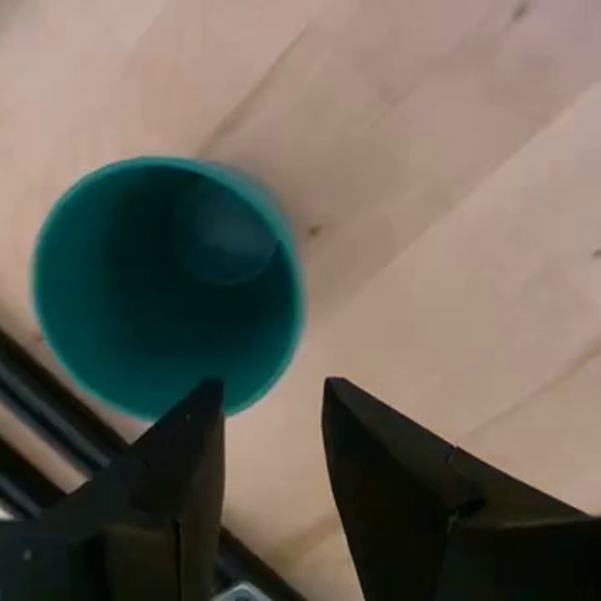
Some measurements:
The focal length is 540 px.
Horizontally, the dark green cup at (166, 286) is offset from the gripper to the left.
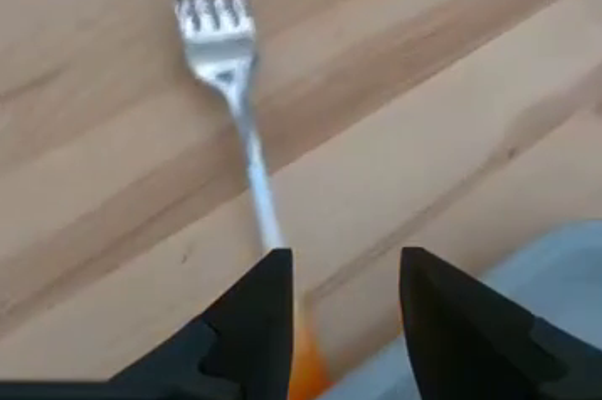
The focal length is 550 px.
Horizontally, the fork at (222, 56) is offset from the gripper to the left.
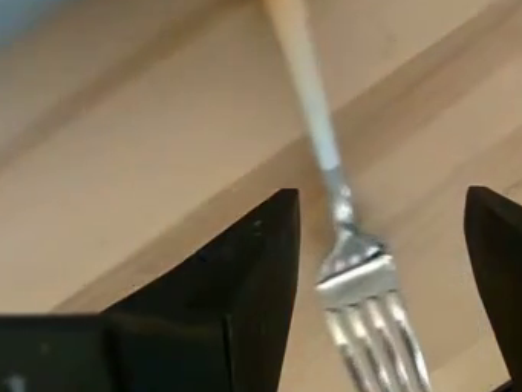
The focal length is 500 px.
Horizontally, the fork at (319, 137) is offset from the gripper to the left.
